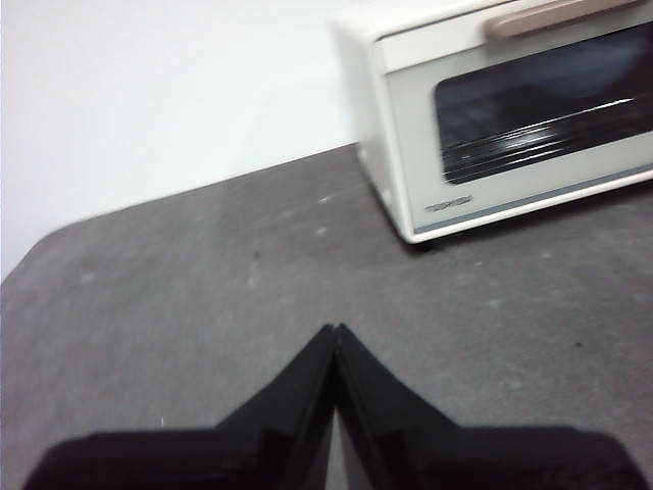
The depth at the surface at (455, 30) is 32.2 centimeters.
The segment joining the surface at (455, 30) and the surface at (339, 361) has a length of 28.9 centimeters.
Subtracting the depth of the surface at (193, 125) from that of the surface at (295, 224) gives -12.3 centimeters.
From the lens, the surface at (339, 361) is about 10.7 centimeters away.
